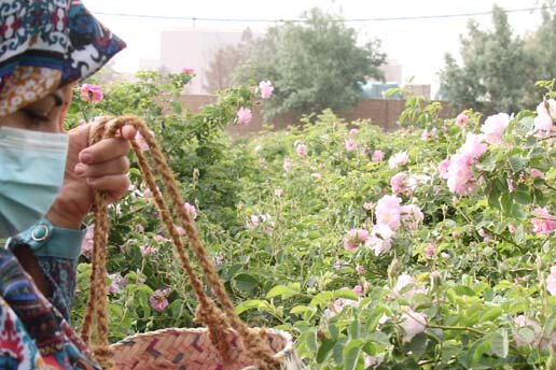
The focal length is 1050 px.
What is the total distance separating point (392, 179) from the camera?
362 centimetres

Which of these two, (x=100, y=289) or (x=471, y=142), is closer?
(x=100, y=289)

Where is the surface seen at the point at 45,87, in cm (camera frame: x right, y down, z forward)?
(-28, -12, 128)

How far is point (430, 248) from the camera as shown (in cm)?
303

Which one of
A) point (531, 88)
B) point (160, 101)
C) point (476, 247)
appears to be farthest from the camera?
point (531, 88)

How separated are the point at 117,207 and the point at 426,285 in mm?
2139

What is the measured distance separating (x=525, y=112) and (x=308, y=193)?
4.54 metres

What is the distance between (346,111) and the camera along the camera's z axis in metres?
35.6

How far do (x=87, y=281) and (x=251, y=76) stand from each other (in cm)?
415

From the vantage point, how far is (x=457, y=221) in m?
3.57

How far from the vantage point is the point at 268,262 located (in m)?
4.20

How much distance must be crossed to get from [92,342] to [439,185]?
1.94 metres

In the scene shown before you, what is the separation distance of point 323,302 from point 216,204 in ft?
11.8

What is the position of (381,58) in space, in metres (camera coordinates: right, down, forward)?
(3.74, -4.53, 38.52)

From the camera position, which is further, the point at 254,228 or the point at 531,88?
the point at 531,88

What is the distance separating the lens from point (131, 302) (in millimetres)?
3050

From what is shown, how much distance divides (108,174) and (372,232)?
1.72 metres

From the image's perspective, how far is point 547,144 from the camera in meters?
2.64

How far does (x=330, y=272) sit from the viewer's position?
3.20 m

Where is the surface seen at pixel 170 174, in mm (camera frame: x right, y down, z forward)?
(-160, -15, 1581)

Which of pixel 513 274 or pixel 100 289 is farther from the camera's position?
pixel 513 274

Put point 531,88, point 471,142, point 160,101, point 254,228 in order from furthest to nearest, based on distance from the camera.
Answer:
point 531,88
point 160,101
point 254,228
point 471,142

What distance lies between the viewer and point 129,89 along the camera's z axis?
5711 millimetres
